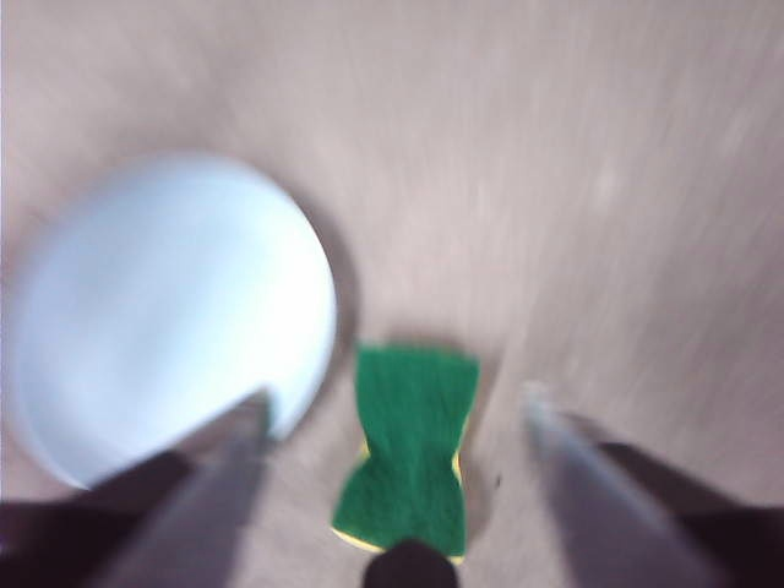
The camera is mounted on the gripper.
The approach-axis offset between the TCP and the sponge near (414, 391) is 5.0 inches.
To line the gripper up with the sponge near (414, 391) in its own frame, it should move 0.3 inches to the right and 3.0 inches down.
